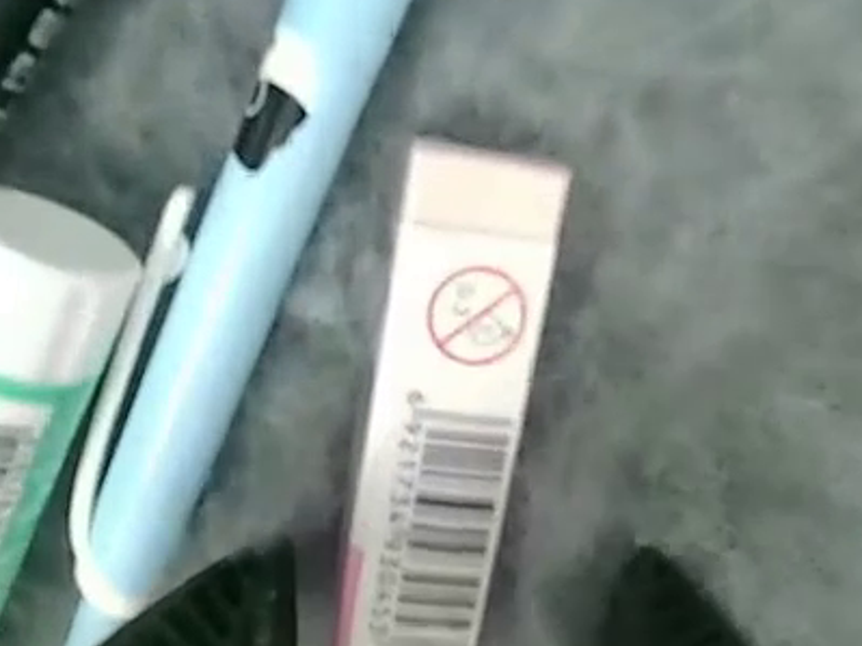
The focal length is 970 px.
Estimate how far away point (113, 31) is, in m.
0.098
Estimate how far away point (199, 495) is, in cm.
11.5
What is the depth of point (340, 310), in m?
0.108
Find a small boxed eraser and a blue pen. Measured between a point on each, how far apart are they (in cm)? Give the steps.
Small boxed eraser: pixel (446, 469), depth ≈ 10.8 cm
Blue pen: pixel (284, 202), depth ≈ 9.6 cm
Difference across the image ≈ 3.2 cm
Depth difference = 10.8 − 9.6 = 1.2 cm
Total distance = √(difference across the image² + depth difference²) = √(3.2² + 1.2²) = 3.4 cm
